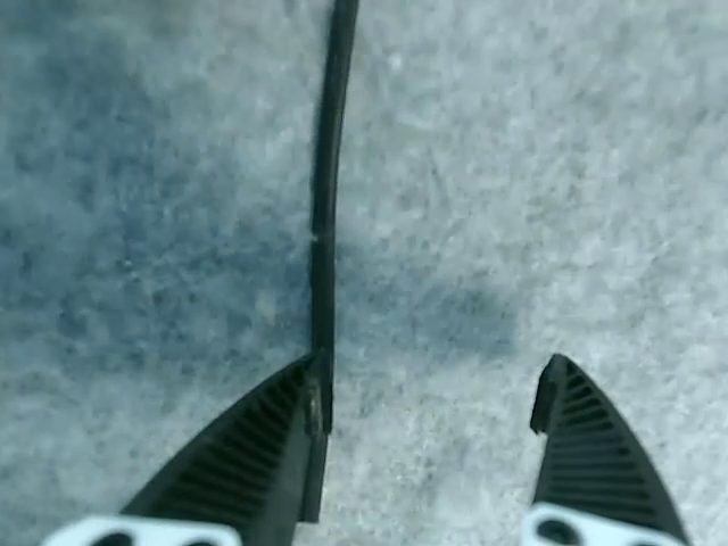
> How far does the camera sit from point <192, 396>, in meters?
Close to 0.128 meters.
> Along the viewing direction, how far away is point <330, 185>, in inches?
I'd say 4.8 inches.
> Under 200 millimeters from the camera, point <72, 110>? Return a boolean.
True
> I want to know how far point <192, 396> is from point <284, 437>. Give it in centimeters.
My estimate is 4.2 centimeters.
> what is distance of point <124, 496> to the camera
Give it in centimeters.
Depth: 12.9 centimeters.
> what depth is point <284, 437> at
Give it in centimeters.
Roughly 9.8 centimeters from the viewpoint.
